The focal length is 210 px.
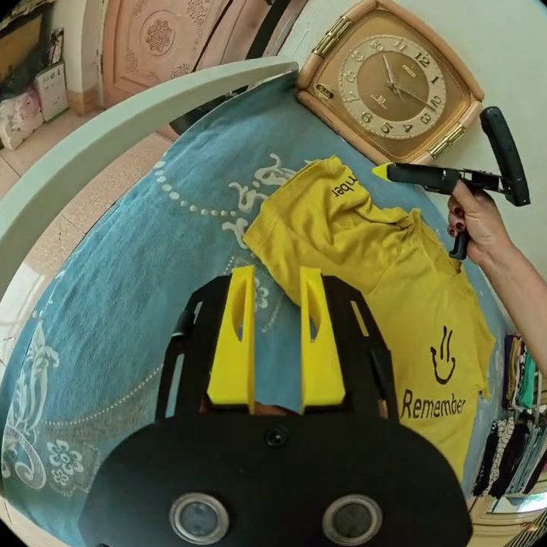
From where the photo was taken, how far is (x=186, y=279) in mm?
222

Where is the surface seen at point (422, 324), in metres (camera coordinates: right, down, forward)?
(0.315, 0.107, 0.376)

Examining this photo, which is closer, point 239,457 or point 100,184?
point 239,457

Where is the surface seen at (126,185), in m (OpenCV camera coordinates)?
(-0.690, -0.414, 0.810)

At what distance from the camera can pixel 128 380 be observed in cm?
16.4

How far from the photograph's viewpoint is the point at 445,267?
50.1cm

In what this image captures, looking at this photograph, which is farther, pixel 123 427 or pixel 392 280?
pixel 392 280

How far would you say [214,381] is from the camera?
0.213 feet

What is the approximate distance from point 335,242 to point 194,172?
0.755 ft

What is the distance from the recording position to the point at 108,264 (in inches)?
7.37

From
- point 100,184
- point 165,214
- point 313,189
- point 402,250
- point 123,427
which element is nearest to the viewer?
point 123,427

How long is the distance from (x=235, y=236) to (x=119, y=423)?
24.9 centimetres

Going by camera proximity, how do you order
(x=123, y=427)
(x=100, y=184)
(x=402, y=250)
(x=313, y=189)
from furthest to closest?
1. (x=100, y=184)
2. (x=402, y=250)
3. (x=313, y=189)
4. (x=123, y=427)

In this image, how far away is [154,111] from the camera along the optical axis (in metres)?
0.16

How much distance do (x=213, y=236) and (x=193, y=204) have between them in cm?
4.9

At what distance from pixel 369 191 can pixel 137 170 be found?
1031 millimetres

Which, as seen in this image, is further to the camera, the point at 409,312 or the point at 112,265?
the point at 409,312

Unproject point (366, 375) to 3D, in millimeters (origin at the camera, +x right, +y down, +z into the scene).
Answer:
(33, 36, 66)

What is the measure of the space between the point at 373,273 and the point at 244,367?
0.32 metres

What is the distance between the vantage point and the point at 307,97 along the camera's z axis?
43.7cm

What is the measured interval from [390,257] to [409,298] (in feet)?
0.31

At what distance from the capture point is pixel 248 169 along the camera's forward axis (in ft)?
1.00

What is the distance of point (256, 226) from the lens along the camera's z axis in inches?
10.83
